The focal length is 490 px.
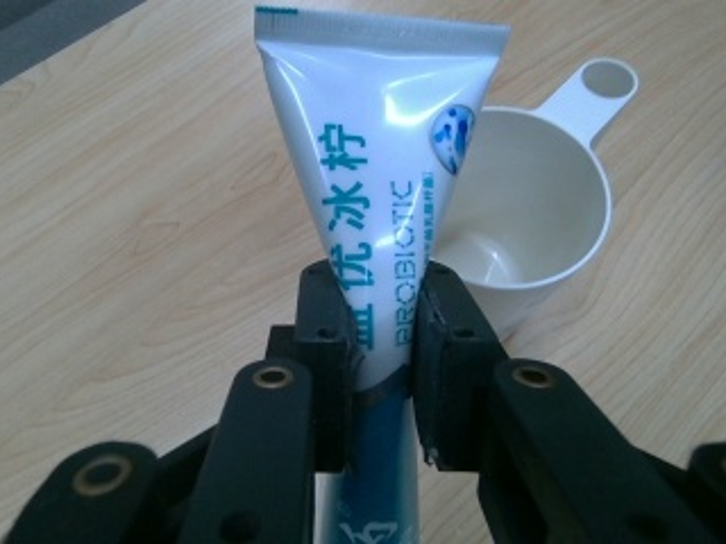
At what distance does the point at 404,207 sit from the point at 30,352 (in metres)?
0.255

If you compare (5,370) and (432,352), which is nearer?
(432,352)

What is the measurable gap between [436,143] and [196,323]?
0.206 meters

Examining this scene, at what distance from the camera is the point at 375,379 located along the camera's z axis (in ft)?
0.307

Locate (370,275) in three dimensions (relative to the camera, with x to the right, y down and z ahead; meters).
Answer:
(0.001, 0.001, 0.090)

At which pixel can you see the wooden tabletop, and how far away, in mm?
[71,225], 285 mm

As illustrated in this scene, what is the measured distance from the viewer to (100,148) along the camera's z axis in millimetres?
309

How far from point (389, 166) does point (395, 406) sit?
0.147ft

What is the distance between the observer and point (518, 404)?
0.221 feet

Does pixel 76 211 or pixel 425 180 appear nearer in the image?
pixel 425 180

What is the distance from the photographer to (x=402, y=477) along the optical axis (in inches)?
3.73

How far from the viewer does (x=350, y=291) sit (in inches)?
3.55

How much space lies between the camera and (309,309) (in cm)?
8.6

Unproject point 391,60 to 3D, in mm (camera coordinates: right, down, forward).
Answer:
(5, -36, 84)

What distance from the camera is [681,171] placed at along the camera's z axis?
0.296m

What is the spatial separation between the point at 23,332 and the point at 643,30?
430mm

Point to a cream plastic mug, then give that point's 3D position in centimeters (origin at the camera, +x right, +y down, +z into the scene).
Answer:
(525, 216), at (7.4, -2.6, 23.3)

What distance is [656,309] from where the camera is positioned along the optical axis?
0.858 ft

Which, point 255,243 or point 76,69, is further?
point 76,69
